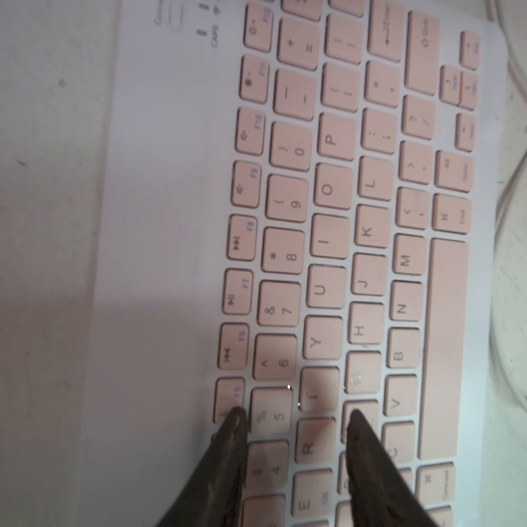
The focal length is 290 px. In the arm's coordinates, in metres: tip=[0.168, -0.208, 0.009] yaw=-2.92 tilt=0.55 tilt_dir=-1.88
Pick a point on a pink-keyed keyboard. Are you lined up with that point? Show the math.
Pink-keyed keyboard: pixel (398, 317)
Spot straight below the gripper: (293, 425)
Offset right in the image ≈ 0.040 m
Offset up in the image ≈ 0.030 m
Image right, in the arm's axes = (cos(yaw), sin(yaw)) = (cos(-2.92), sin(-2.92)) = (-0.976, -0.220)
Image up, in the arm's axes = (-sin(yaw), cos(yaw)) = (0.220, -0.976)
Move = offset right * image right + offset up * image up = 0.040 * (-0.976, -0.220) + 0.030 * (0.220, -0.976) = (-0.032, -0.038) m
New position = tip + move = (0.168, -0.208) + (-0.032, -0.038) = (0.136, -0.246) m
Distance to move = sqrt((-0.032)^2 + (-0.038)^2) = 0.050 m
Lined up (within 0.02 m)? 0.050 >= 0.02, so no
